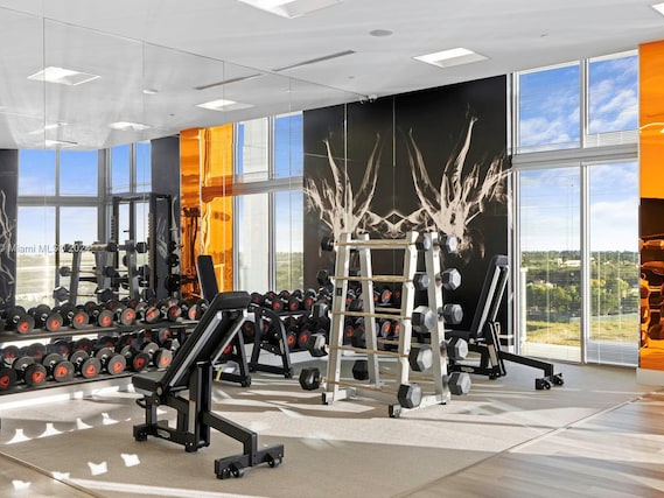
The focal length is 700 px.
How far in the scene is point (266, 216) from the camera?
652 cm

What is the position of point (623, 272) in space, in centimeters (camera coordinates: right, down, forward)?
(256, 20, 623)

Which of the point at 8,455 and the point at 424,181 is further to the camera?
the point at 424,181

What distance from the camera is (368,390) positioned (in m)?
4.75

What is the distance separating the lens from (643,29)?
5.23 m

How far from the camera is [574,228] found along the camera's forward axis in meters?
6.52

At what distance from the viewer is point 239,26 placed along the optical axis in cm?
494

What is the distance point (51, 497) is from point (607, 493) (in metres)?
2.36

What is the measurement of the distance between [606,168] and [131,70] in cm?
417

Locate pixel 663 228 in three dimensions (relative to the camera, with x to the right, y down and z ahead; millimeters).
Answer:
(2556, -162, 5481)

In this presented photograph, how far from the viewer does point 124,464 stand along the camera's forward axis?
341 cm

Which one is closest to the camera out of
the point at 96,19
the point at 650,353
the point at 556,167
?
the point at 96,19

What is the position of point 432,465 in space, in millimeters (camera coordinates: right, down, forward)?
(486, 1051, 3414)

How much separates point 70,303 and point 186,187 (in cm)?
144

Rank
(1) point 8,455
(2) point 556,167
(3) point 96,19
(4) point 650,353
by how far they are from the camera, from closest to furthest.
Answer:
1. (1) point 8,455
2. (3) point 96,19
3. (4) point 650,353
4. (2) point 556,167

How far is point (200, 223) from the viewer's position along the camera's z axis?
6023mm

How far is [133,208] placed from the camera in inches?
215

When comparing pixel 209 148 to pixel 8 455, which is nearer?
pixel 8 455

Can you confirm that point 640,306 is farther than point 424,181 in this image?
No

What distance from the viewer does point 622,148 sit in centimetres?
615

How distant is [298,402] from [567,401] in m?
1.85

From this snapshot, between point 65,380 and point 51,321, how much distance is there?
0.41 meters

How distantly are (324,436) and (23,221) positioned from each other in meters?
2.54
